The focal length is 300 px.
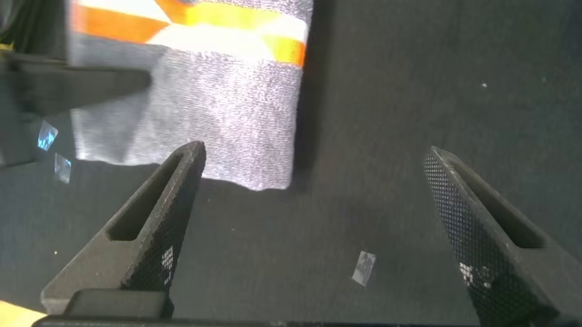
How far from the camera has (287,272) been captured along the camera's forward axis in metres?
0.274

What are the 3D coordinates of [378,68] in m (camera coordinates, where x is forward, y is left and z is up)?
(0.233, -0.071, 0.078)

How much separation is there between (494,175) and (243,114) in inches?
7.89

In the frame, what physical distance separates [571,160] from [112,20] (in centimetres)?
34.6

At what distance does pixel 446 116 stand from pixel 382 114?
0.048m

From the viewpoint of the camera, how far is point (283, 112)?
224mm

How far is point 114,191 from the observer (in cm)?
29.6

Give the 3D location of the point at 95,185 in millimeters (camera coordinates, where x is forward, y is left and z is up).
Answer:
(300, 199, -19)

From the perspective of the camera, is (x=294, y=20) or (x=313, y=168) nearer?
(x=294, y=20)

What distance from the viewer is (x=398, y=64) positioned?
230 mm

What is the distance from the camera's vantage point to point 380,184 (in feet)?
0.807

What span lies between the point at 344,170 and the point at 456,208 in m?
0.151

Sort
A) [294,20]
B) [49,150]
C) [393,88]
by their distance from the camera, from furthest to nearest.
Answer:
1. [49,150]
2. [393,88]
3. [294,20]

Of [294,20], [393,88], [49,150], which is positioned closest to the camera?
[294,20]

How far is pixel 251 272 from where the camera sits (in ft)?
0.920

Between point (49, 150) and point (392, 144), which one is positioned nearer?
point (392, 144)

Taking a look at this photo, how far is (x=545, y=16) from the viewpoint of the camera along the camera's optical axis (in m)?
0.209

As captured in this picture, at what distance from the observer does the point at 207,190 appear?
10.80 inches

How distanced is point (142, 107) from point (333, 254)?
20.2cm

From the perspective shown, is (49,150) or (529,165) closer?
(529,165)

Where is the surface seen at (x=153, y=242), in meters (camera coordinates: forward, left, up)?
(0.080, 0.037, -0.021)

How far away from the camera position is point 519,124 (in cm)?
22.0

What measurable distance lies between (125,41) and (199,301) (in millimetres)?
243
